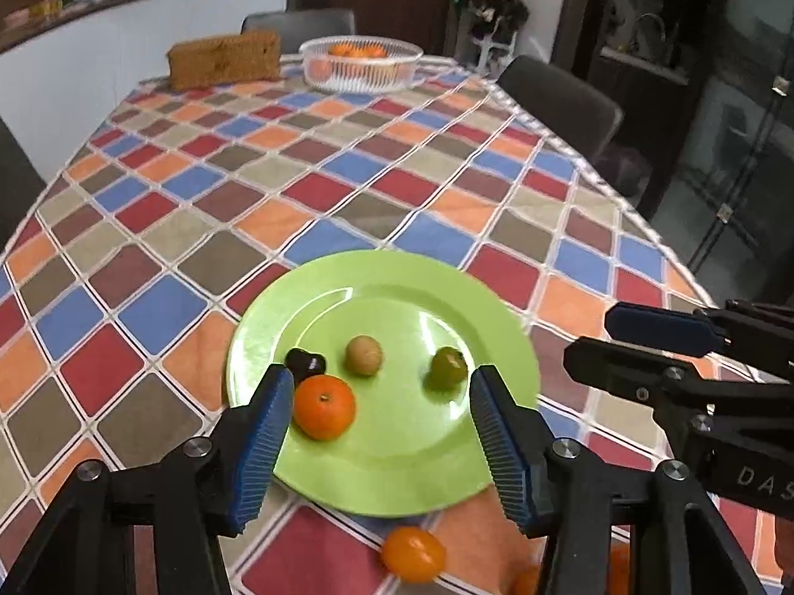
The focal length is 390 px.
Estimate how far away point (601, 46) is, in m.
1.477
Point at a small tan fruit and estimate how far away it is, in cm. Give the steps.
Location: (363, 354)
Endpoints: (363, 335), (363, 378)
Span in pixels = 378 - 335 = 43 px
Physical span ≈ 3.0 cm
Depth = focal length × physical span / span in pixels = 390 × 3.0 / 43 = 27.2 cm
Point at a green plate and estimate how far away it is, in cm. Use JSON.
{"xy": [386, 476], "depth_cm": 21.2}
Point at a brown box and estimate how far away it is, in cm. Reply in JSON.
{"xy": [223, 58], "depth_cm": 70.3}
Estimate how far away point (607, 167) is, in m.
1.923
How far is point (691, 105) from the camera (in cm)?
96.9
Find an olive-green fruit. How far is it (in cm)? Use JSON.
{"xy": [446, 367], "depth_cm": 25.7}
